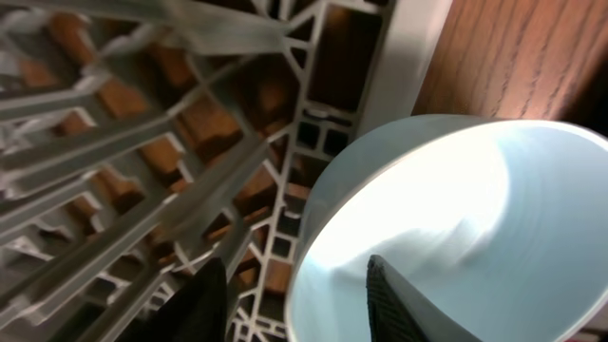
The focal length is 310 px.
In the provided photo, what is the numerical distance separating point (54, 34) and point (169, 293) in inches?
6.61

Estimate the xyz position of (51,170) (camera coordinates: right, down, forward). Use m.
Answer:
(-0.088, 0.000, 0.108)

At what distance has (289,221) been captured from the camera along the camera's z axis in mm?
168

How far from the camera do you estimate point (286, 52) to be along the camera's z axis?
0.438 ft

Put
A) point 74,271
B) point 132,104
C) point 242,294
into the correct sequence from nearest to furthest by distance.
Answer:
point 74,271 → point 132,104 → point 242,294

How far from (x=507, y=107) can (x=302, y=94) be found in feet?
0.312

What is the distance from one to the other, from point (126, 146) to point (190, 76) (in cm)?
5.2

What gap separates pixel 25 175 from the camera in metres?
0.099

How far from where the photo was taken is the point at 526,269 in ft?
0.458

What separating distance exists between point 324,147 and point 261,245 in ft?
0.246

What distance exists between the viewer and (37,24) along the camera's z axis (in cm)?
16.0

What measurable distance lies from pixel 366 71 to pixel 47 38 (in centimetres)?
17.1

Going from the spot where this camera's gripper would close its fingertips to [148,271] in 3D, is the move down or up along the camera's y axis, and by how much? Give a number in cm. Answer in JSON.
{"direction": "down", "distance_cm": 3.1}

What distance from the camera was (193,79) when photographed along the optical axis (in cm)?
16.3

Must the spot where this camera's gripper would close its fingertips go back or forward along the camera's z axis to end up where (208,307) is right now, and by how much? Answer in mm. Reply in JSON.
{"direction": "back", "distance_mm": 20}

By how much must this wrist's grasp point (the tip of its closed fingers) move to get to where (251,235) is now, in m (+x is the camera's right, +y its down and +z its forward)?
(-0.027, 0.001, 0.076)

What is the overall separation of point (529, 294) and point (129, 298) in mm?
211

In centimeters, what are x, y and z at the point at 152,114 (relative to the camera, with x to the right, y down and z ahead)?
(-7.4, -2.7, 15.3)

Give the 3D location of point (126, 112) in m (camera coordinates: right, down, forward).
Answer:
(-0.102, -0.033, 0.179)

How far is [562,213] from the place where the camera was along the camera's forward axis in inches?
4.70

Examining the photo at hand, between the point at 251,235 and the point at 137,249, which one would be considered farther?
the point at 137,249

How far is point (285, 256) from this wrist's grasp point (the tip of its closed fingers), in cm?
8.2

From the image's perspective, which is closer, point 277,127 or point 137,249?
point 277,127

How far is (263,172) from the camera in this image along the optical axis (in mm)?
176

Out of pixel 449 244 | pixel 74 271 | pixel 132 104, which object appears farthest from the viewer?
pixel 132 104

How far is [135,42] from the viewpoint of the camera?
0.146 meters
